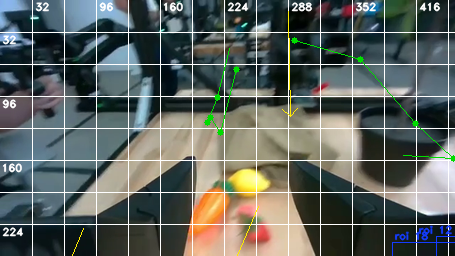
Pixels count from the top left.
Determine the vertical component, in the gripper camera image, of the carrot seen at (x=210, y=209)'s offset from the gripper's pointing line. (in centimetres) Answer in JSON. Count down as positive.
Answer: {"down_cm": 15.7}
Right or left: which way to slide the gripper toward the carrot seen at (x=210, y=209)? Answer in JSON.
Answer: {"result": "left"}
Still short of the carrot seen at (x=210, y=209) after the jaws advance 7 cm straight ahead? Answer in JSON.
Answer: {"result": true}
